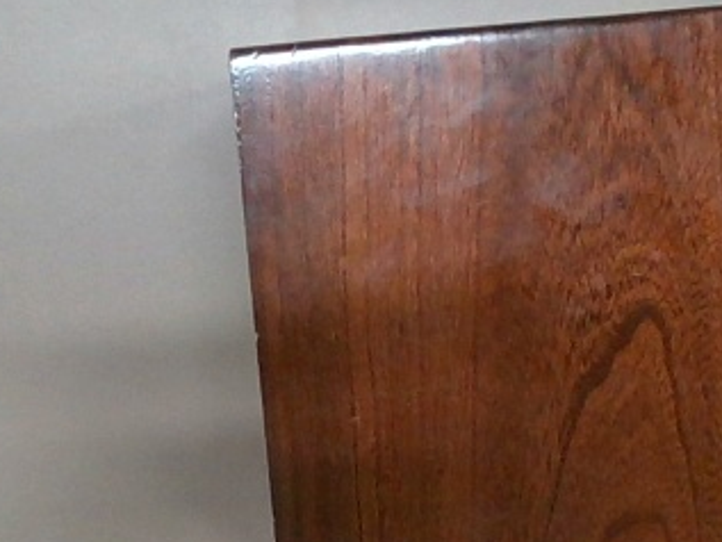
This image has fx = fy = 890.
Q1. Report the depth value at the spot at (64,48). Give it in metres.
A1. ~0.526 m

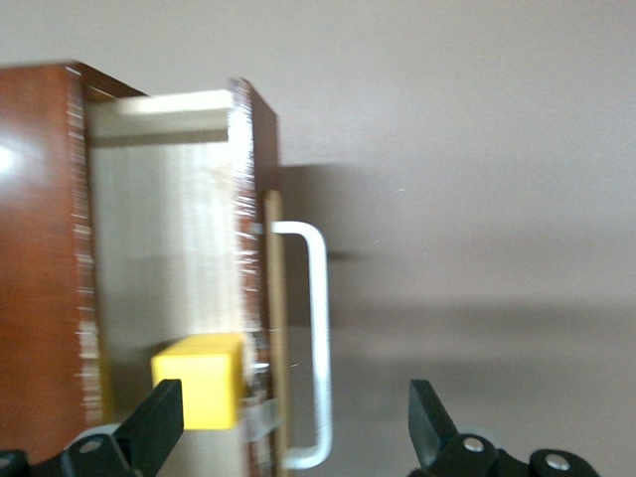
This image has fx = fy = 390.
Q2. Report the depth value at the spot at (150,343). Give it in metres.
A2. ~0.269 m

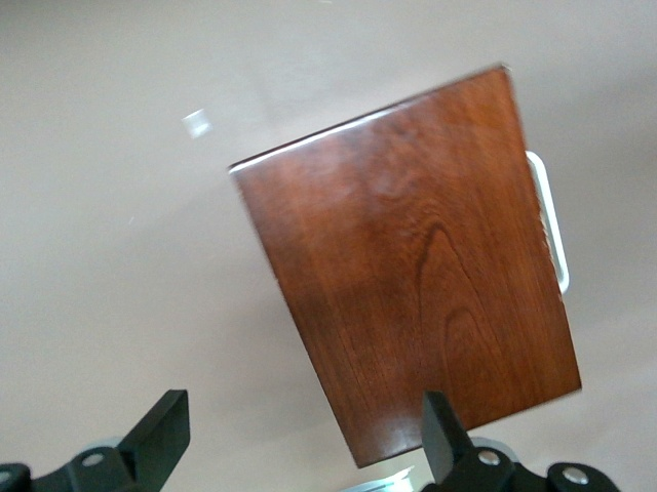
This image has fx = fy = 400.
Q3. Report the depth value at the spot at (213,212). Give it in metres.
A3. ~0.564 m

